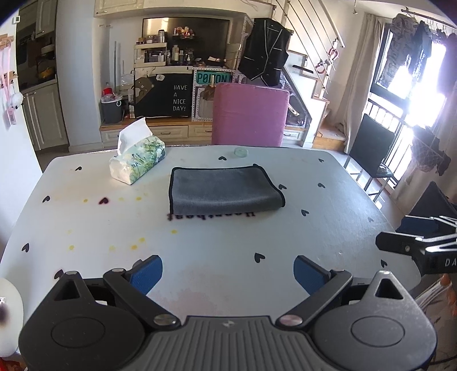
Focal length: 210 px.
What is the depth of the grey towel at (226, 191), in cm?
55.9
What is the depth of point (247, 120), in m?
1.90
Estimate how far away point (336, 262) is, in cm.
45.0
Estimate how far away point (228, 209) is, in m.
0.52
